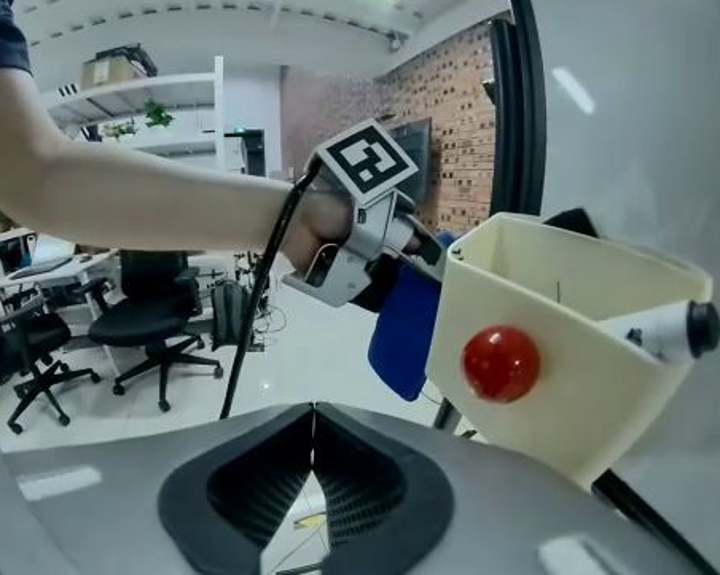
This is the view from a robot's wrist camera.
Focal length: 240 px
530 millimeters — is the spot at pixel (x=394, y=328) closer than that to the camera? Return a boolean.
true

What distance is there between the spot at pixel (x=465, y=255) and the spot at pixel (x=394, y=328)?
about 125 millimeters

Please verify whether the lens is less than 1600 millimeters from the spot at pixel (x=370, y=117). Return a boolean.
false

please estimate depth for the spot at pixel (x=465, y=255)
about 145 millimeters

Which is farther away in this picture, the spot at pixel (x=133, y=142) or the spot at pixel (x=410, y=150)?
the spot at pixel (x=410, y=150)

Give me the range from the camera to the spot at pixel (x=481, y=196).
about 1748 millimeters

In the actual world, the spot at pixel (x=107, y=273) is how far from the spot at pixel (x=133, y=142)?
about 863 millimeters

How much distance separates the camera from the spot at pixel (x=107, y=273)?
about 1030 millimeters

